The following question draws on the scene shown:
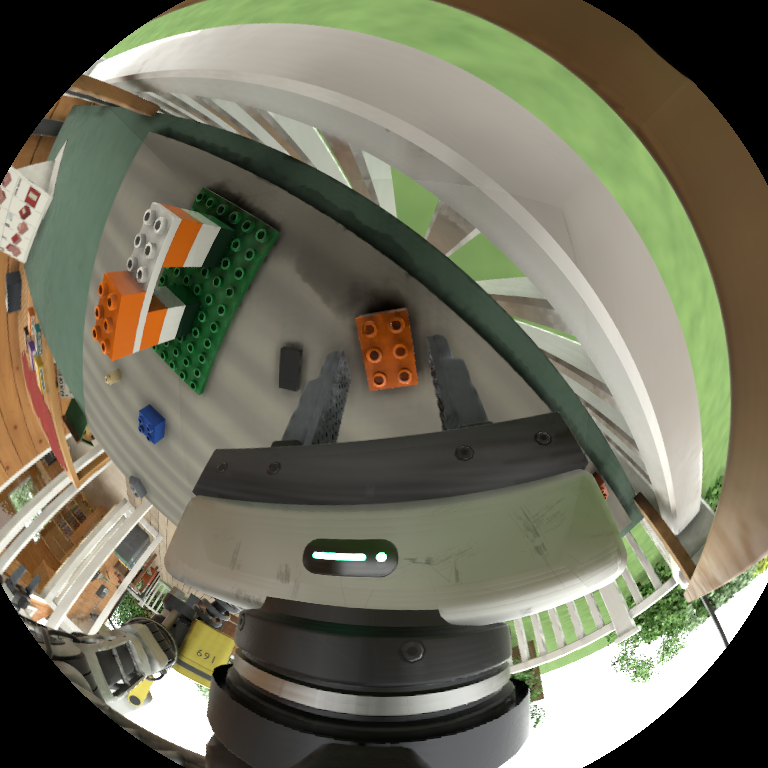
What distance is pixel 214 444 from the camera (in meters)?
0.225

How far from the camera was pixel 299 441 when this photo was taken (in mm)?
88

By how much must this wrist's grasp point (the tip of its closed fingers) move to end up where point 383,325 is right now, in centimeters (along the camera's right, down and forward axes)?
(-0.2, -2.0, 0.2)

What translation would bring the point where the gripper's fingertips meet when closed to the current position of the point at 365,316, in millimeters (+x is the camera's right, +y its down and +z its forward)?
(-13, -25, 2)

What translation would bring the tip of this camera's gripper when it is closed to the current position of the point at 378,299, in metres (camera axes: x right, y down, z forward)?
(-0.006, -0.041, 0.015)

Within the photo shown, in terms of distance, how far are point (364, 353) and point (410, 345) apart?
1.14 inches

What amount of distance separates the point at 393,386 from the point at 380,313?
0.047m

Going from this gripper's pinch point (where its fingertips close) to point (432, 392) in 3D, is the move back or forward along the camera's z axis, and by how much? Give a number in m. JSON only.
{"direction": "forward", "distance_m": 0.035}

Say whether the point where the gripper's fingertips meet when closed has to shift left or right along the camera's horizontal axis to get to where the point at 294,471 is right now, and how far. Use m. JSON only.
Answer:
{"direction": "left", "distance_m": 0.026}

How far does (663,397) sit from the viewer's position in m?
0.112

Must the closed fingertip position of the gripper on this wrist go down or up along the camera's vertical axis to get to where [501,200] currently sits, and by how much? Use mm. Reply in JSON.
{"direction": "up", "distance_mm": 71}

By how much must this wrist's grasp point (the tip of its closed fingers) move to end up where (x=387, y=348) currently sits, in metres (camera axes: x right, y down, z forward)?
(0.000, -0.006, 0.007)

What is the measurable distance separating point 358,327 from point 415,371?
4.5 cm

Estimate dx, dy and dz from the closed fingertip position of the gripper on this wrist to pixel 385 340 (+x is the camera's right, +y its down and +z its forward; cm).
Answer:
(-0.1, -1.1, 0.5)

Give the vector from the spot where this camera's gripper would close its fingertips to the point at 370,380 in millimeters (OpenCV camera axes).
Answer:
(-11, 13, 15)

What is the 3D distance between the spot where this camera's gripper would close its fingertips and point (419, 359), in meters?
0.035

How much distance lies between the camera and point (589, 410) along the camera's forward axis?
1.197ft

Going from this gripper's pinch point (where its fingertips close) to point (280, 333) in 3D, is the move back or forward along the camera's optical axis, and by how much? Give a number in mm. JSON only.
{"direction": "forward", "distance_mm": 28}

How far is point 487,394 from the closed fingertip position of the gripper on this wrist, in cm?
8.5

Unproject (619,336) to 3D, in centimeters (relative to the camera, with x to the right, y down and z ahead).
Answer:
(13.5, -2.7, 10.5)
